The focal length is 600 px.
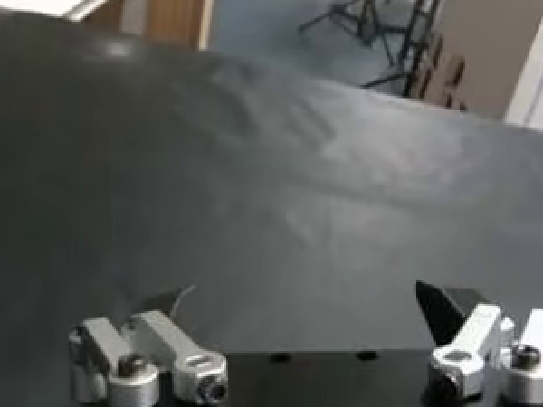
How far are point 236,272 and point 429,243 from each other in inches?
5.51

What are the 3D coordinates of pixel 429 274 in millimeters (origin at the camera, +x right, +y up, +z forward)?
(98, -43, 369)

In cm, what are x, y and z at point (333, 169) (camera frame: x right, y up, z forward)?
(4.8, 2.7, 45.0)

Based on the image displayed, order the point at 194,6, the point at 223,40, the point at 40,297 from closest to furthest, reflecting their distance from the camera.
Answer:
the point at 40,297 → the point at 194,6 → the point at 223,40

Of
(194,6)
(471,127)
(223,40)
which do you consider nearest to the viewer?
(471,127)

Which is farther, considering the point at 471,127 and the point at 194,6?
the point at 194,6

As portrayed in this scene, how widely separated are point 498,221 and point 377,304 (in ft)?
0.500

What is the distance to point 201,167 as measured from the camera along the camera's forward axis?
16.36 inches

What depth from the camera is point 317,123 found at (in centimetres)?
50.9

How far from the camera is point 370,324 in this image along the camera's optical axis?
32.4 centimetres

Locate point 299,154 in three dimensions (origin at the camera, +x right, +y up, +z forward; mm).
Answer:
(22, 38, 458)

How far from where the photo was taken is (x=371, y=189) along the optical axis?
0.439 meters

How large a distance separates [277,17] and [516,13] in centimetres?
241.3

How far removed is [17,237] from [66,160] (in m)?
0.083

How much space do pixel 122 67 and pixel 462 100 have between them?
4.190ft

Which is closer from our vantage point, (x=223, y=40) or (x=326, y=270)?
(x=326, y=270)

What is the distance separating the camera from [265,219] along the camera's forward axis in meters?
0.381

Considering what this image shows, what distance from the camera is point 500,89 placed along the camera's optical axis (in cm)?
137.1

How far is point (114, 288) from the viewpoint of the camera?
307 mm

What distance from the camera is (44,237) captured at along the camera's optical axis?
0.326m

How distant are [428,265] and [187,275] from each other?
154 mm

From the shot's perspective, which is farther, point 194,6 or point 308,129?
point 194,6

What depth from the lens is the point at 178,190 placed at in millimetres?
388
